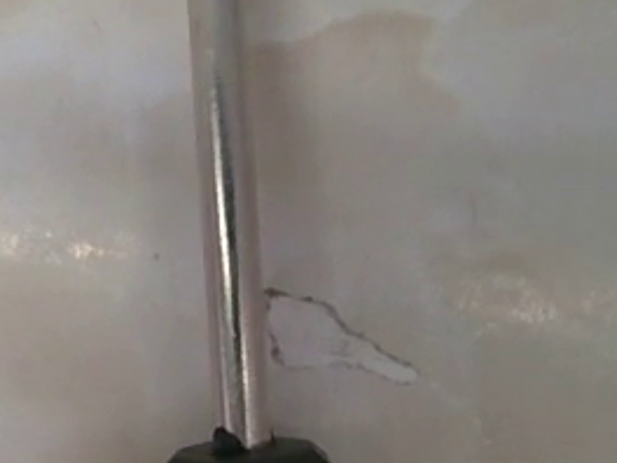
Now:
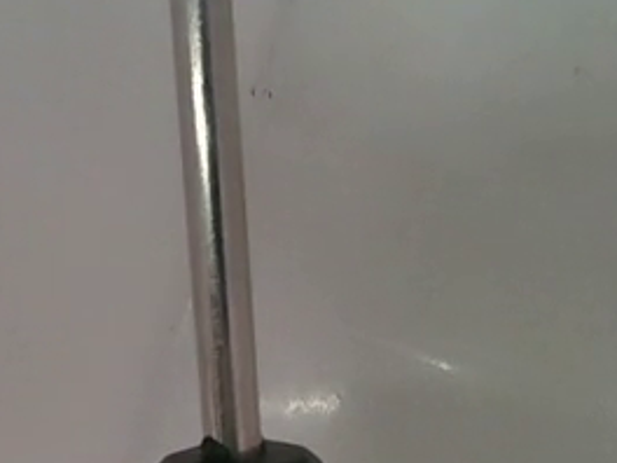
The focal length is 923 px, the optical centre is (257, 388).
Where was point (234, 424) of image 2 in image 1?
moved
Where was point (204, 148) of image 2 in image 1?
moved
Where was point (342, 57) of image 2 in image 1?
out of view
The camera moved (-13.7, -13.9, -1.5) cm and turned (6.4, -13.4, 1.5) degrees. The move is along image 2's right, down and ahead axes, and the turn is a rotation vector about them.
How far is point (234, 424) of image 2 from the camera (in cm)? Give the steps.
Same point in image 1: it moved, so can't triangulate
Estimated depth ≈ 8.1 cm
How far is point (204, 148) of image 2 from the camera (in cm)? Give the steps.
Same point in image 1: it moved, so can't triangulate
Estimated depth ≈ 8.3 cm
